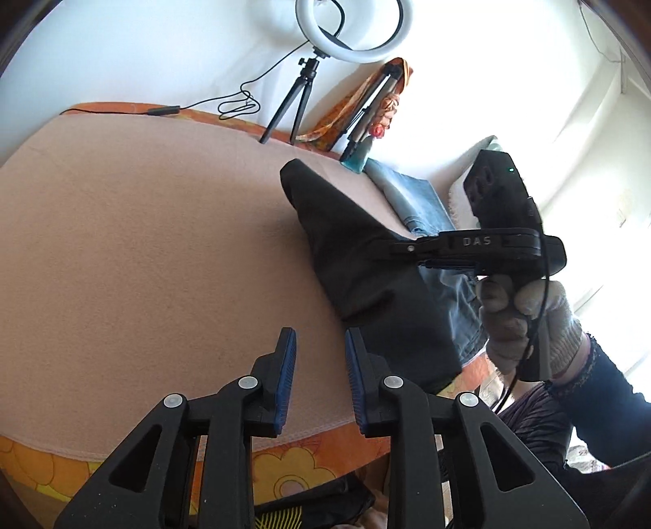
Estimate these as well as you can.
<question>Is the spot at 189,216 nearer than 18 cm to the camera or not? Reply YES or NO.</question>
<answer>NO</answer>
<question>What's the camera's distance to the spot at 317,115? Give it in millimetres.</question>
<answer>The spot at 317,115 sits about 546 mm away.</answer>
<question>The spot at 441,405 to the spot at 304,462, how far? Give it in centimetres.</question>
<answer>Close to 13.8 cm.</answer>
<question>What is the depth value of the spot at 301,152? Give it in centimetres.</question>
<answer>The spot at 301,152 sits about 50.6 cm away.</answer>
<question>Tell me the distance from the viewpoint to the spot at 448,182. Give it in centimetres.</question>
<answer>The depth is 89.8 cm.</answer>
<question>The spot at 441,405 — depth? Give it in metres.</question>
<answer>The depth is 0.065 m.</answer>
